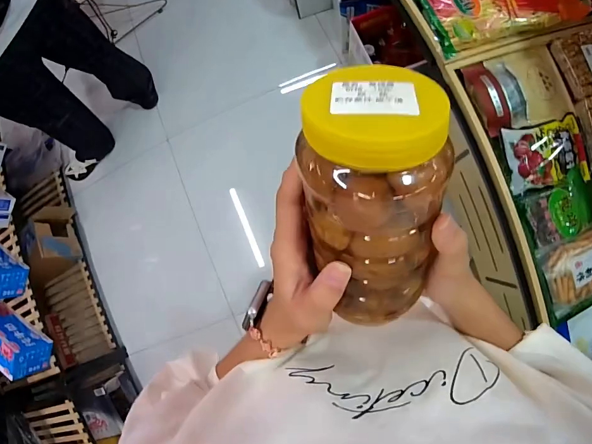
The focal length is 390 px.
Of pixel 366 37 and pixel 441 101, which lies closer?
pixel 441 101

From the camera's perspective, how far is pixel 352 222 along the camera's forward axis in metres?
0.20

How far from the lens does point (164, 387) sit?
361 millimetres

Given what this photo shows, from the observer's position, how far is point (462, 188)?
1.14 m

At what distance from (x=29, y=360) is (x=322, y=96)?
1.30 meters

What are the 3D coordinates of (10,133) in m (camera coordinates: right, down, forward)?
(-1.266, -0.441, 1.360)

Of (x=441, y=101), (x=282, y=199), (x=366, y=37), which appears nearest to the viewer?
(x=441, y=101)

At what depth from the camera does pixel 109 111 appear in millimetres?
1614

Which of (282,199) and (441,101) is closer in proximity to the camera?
(441,101)

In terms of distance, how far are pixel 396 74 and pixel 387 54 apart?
1.26 metres

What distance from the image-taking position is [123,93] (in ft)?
4.56

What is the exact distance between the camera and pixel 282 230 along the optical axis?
246 mm

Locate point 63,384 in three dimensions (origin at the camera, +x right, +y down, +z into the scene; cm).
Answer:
(-83.7, 55.2, 111.1)

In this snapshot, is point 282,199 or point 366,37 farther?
point 366,37

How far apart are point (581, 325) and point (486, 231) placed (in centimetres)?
40.9

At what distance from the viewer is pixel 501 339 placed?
29.9 centimetres

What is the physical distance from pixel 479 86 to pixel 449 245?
74.7 centimetres

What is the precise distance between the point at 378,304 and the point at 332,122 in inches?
5.36

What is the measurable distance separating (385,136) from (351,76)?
49 millimetres

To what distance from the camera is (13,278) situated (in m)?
1.05

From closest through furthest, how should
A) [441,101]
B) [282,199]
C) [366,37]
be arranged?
[441,101] → [282,199] → [366,37]

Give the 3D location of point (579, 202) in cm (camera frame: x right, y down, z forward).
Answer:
(66.8, -6.7, 73.7)

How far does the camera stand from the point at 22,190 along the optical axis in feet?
5.07
